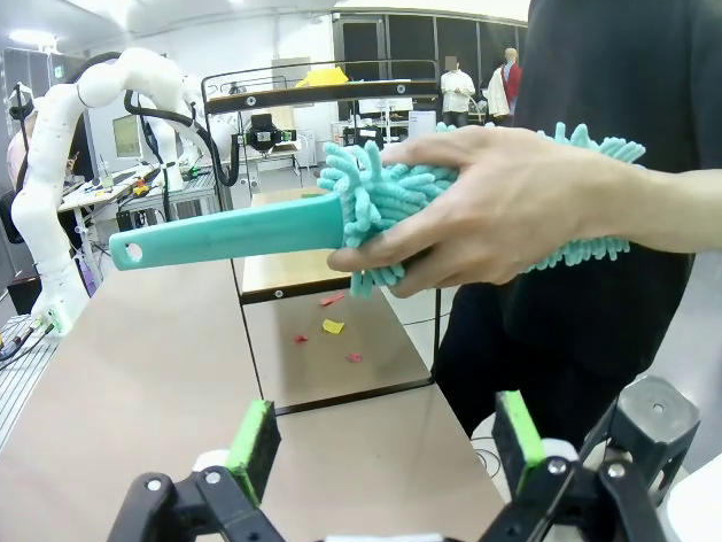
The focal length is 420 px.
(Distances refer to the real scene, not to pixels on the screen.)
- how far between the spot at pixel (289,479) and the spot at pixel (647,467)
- 91.9 cm
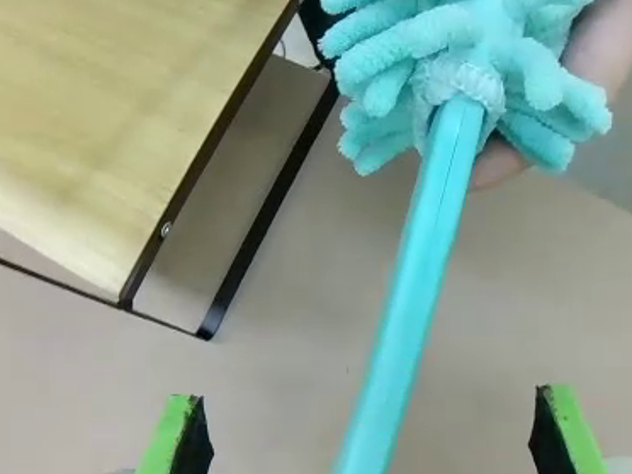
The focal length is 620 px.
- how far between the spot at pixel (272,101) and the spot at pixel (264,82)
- 1.7 cm
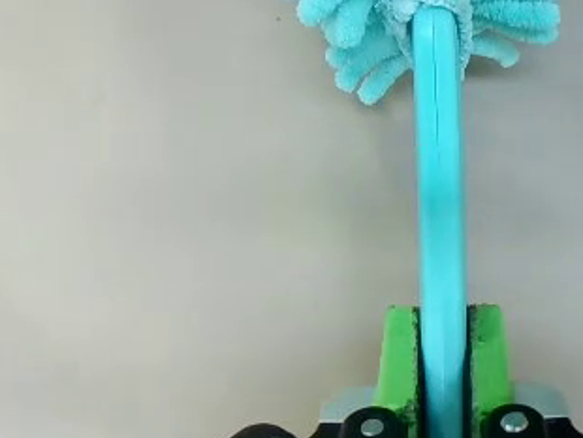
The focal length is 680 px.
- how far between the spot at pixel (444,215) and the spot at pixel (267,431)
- 5.4 cm
